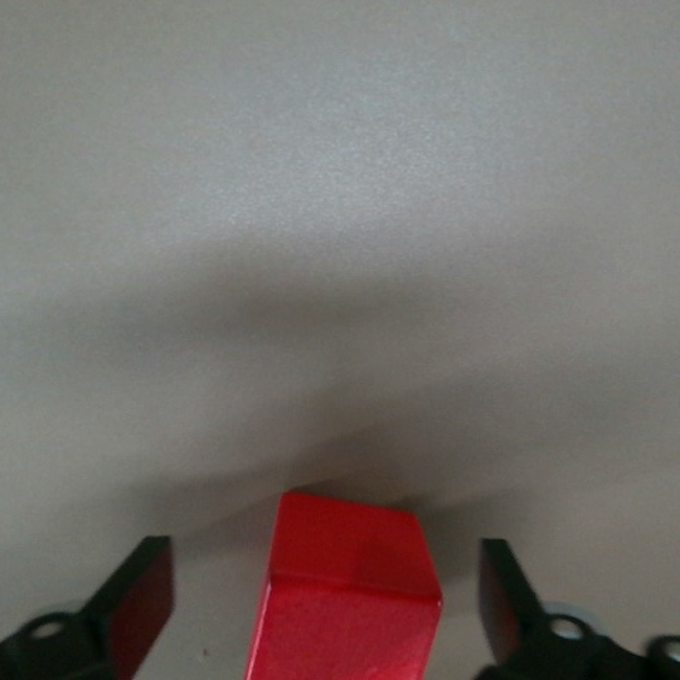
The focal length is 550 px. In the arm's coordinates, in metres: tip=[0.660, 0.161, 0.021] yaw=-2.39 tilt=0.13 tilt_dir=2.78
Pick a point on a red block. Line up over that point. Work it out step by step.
Red block: at (347, 590)
Spot straight below the gripper: (326, 553)
Gap right in the picture ≈ 0.006 m
Gap up in the picture ≈ 0.000 m
Picture right, in the arm's axes = (cos(yaw), sin(yaw)) = (cos(-2.39), sin(-2.39)) = (-0.731, -0.683)
Picture up, in the arm's axes = (-sin(yaw), cos(yaw)) = (0.683, -0.731)
Move = gap right · picture right + gap up · picture up = 0.006 · (-0.731, -0.683) + 0.000 · (0.683, -0.731) = (-0.004, -0.004) m
Target = tip + move = (0.660, 0.161) + (-0.004, -0.004) = (0.656, 0.157) m
Length of the move = √((-0.004)² + (-0.004)²) = 0.006 m
Lined up already (within 0.02 m)? 0.006 < 0.02, so yes
